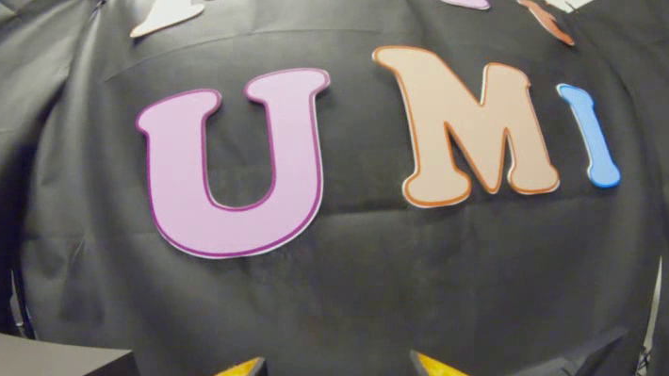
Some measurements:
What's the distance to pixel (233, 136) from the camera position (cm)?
About 41.5 centimeters.
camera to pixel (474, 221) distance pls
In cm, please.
It's about 39.2 centimeters away.
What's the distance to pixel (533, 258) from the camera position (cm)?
Looks like 38.5 centimeters.
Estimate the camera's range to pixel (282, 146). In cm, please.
It's about 40.7 centimeters away.
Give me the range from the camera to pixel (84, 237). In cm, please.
That's 37.9 centimeters.
